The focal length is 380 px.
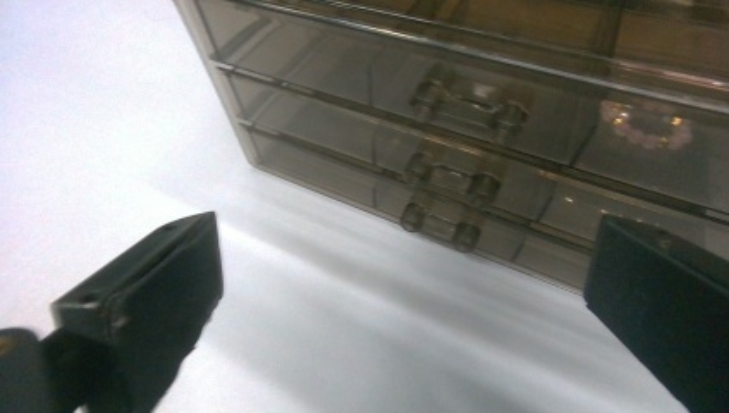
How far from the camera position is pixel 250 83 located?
0.17m

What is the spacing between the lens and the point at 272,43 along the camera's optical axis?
14.1 centimetres

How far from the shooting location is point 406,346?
16.0 centimetres

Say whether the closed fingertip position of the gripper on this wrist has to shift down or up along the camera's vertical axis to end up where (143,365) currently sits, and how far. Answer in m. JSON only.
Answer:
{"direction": "down", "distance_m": 0.020}

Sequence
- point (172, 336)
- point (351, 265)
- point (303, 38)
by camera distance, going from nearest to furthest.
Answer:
1. point (172, 336)
2. point (303, 38)
3. point (351, 265)

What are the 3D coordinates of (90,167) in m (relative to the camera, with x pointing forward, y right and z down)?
(0.230, -0.170, -0.024)

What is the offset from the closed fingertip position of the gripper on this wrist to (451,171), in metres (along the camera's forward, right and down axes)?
(0.033, 0.025, -0.020)

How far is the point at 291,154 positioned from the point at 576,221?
0.13m

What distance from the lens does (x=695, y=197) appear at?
0.11 meters

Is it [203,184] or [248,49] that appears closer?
[248,49]

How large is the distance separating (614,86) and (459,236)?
0.09 meters

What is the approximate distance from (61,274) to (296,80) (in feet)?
0.53

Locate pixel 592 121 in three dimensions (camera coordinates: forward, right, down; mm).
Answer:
(106, 65, -24)

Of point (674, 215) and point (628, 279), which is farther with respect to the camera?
point (674, 215)

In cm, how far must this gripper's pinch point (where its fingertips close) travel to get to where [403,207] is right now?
6.9

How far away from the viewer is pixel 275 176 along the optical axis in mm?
217

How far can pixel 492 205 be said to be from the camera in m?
0.15

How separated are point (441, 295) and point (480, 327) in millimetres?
22

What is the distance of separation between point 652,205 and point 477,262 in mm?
77

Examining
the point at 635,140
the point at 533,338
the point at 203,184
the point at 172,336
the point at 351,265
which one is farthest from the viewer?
the point at 203,184

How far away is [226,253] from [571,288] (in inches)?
6.51

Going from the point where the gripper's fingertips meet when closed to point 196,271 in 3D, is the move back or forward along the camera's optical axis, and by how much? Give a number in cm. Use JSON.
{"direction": "back", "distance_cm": 3.7}

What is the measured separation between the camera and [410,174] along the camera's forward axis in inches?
5.77

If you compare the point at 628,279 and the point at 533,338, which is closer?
the point at 628,279

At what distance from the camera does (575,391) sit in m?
0.15

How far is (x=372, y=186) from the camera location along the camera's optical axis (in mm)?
180

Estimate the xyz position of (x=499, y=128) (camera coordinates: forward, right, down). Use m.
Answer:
(0.112, 0.041, -0.023)
